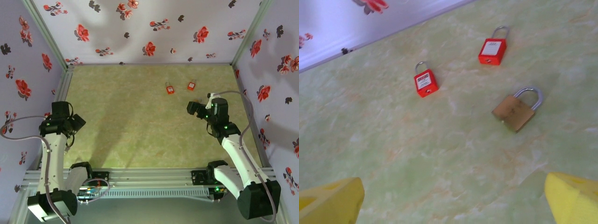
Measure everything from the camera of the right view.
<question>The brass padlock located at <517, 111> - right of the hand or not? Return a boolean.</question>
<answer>True</answer>
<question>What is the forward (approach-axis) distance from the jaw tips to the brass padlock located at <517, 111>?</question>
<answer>The remaining forward travel before the fingers are even with the brass padlock located at <517, 111> is 16.7 cm.</answer>
